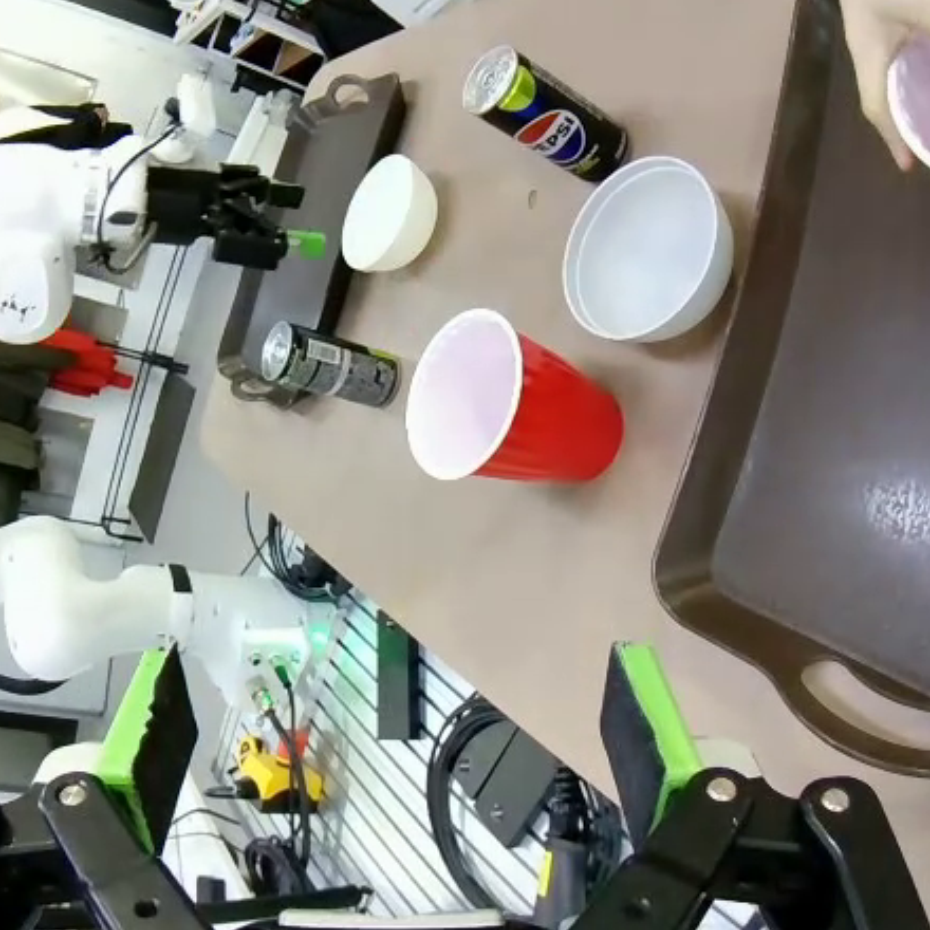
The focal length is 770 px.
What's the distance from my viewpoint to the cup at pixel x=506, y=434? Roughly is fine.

392 millimetres

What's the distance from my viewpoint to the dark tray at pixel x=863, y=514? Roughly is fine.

315 millimetres

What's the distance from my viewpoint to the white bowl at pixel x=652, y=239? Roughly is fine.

456 millimetres

